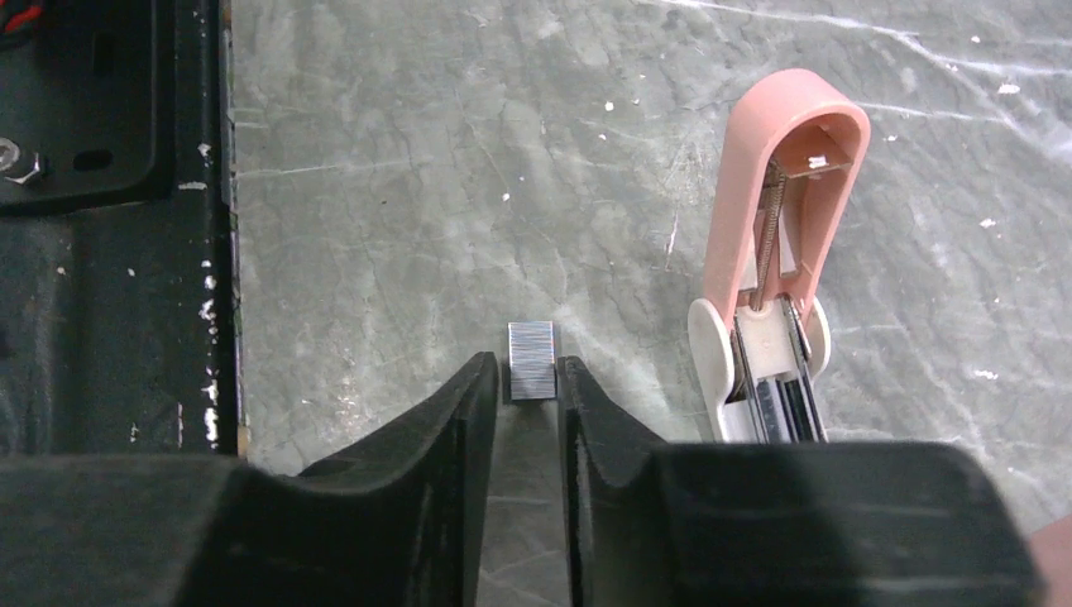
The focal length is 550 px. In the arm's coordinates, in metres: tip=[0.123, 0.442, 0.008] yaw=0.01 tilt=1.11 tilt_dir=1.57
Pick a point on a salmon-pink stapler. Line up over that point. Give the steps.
Salmon-pink stapler: at (798, 129)
Going straight down, the gripper lands at: (525, 370)
Error right in the image ≈ 0.052 m
Error up in the image ≈ 0.037 m
Image right, in the arm's axes = (cos(yaw), sin(yaw)) = (cos(0.01), sin(0.01)) = (1.000, 0.010)
Image up, in the arm's axes = (-sin(yaw), cos(yaw)) = (-0.010, 1.000)
Move = error right × image right + error up × image up = 0.052 × (1.000, 0.010) + 0.037 × (-0.010, 1.000) = (0.052, 0.038) m
Goal = tip + move = (0.123, 0.442) + (0.052, 0.038) = (0.175, 0.480) m
Length of the move = √(0.052² + 0.038²) = 0.064 m
Lined up before the move (within 0.02 m)? 0.064 ≥ 0.02, so no
